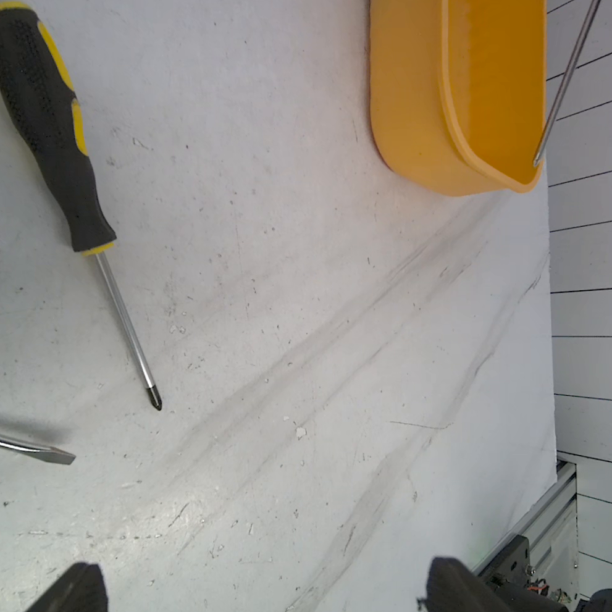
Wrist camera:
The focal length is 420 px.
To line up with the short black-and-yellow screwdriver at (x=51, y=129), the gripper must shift left.
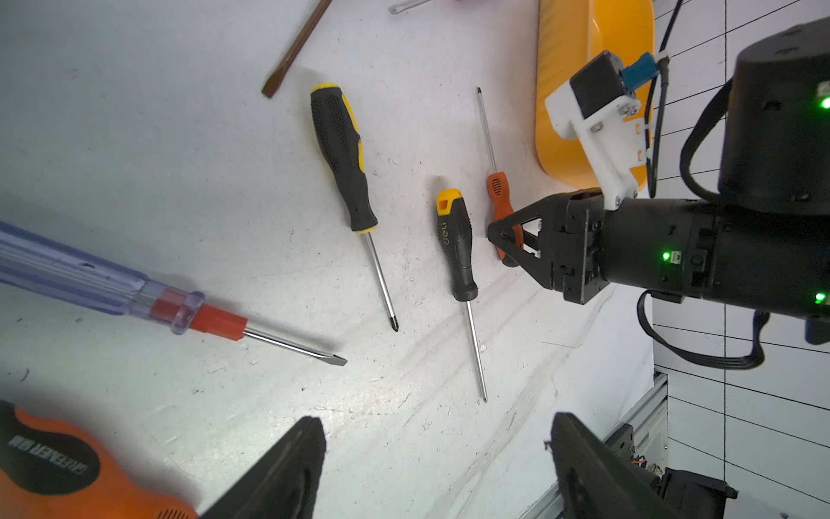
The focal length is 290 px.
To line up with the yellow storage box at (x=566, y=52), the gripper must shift right.
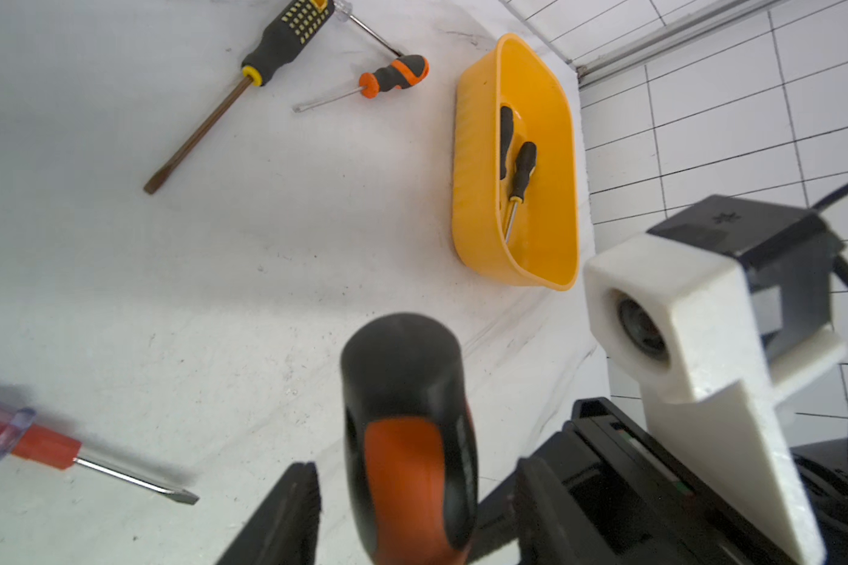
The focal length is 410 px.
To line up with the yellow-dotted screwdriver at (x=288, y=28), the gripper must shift left.
